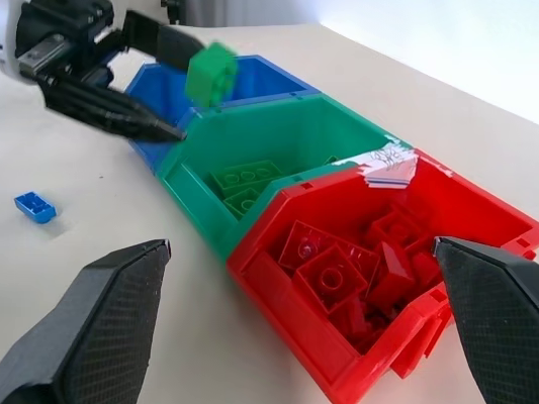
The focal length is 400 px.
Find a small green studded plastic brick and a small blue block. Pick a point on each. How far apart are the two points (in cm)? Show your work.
Small green studded plastic brick: pixel (212, 66), depth: about 24.3 cm
Small blue block: pixel (30, 204), depth: about 30.9 cm
Difference in the image plane: about 17.3 cm
Depth difference = 30.9 - 24.3 = 6.6 cm
Straight-line distance = sqrt(difference in the image plane^2 + depth difference^2) = sqrt(17.3^2 + 6.6^2) = 18.5 cm
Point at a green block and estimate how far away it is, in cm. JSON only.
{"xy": [297, 118], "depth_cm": 38.0}
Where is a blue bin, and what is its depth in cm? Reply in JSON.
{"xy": [262, 83], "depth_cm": 45.0}
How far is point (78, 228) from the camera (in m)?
0.311
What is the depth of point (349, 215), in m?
0.300
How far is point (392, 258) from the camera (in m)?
0.261
